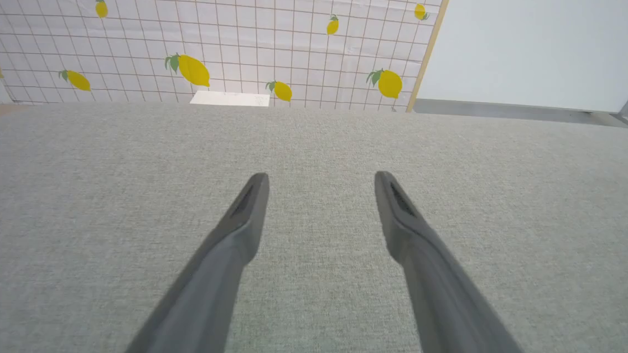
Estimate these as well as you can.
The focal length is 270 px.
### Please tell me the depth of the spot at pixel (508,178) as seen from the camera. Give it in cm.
24.9 cm

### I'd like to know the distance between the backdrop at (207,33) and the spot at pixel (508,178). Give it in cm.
73.4 cm

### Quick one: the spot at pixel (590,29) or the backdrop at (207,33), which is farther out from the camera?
The spot at pixel (590,29)

